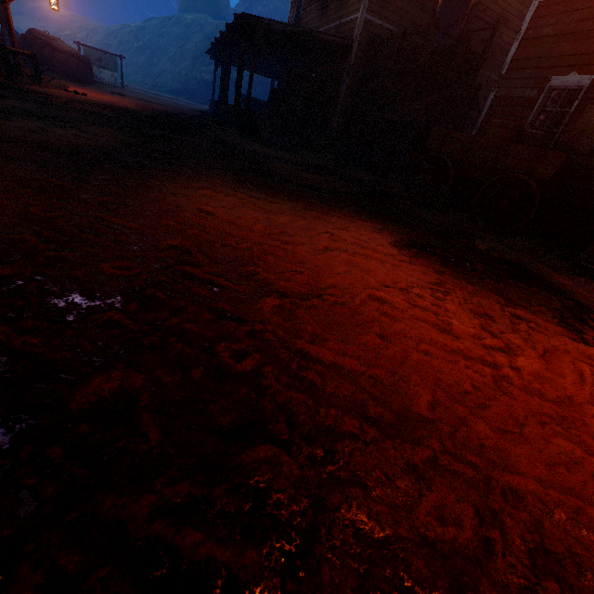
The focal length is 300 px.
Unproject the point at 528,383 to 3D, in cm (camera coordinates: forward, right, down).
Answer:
(176, 138, 52)

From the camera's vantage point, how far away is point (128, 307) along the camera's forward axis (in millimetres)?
1505

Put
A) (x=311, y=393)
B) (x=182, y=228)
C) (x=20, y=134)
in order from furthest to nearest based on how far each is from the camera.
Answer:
(x=20, y=134) → (x=182, y=228) → (x=311, y=393)

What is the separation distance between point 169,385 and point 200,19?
81.1 m

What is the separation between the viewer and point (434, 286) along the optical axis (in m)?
2.77

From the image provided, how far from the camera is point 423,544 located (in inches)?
35.8

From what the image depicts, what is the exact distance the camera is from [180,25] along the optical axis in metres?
57.6

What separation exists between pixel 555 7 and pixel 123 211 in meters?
11.0

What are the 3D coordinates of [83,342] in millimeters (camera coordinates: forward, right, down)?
(1259, -903, 191)

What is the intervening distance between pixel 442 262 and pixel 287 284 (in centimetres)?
229

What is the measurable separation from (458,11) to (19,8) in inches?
4612

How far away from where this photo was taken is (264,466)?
98cm

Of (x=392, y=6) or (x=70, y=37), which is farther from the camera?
(x=70, y=37)

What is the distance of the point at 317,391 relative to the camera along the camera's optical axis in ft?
4.40

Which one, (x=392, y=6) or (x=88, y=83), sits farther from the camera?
(x=88, y=83)

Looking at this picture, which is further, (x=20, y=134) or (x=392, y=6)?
(x=392, y=6)

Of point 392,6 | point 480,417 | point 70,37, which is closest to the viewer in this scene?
point 480,417

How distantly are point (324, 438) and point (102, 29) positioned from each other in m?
93.6

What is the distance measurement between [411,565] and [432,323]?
158 centimetres

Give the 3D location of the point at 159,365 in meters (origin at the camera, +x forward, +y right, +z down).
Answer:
(1.26, -0.58, 0.29)

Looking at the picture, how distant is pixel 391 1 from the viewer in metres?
11.3

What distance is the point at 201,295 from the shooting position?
1.76m

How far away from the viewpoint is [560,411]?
1615mm
